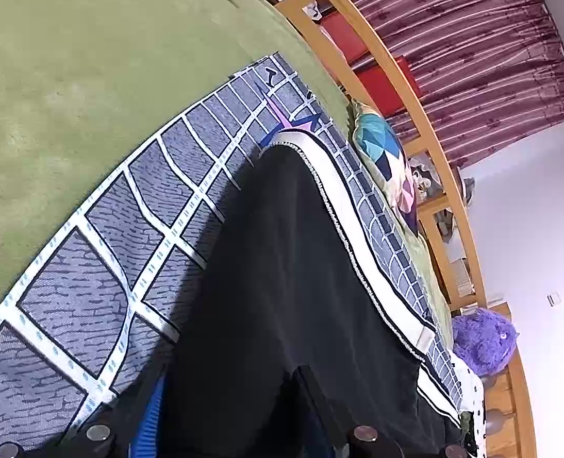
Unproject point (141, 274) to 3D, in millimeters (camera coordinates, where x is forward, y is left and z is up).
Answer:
(114, 54, -17)

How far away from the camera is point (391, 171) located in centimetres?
82.4

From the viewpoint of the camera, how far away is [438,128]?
7.625 feet

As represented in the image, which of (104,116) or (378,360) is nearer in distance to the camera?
(104,116)

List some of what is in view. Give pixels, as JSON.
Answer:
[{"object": "black pants", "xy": [288, 295]}]

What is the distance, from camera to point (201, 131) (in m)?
0.204

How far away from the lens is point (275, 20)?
786 mm

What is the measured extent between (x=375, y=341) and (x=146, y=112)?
259 millimetres

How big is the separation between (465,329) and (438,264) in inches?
15.78

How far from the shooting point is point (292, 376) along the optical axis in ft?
0.358

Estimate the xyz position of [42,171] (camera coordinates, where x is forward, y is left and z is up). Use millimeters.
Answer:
(93, 86, 27)

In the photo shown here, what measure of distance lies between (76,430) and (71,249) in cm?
6.0

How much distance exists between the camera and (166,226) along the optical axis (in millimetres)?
138

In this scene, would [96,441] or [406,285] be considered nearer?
[96,441]

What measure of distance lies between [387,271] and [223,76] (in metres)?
0.392

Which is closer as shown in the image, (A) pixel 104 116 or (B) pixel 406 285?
(A) pixel 104 116

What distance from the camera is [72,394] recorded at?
0.221ft

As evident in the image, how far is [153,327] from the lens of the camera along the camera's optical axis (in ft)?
0.351
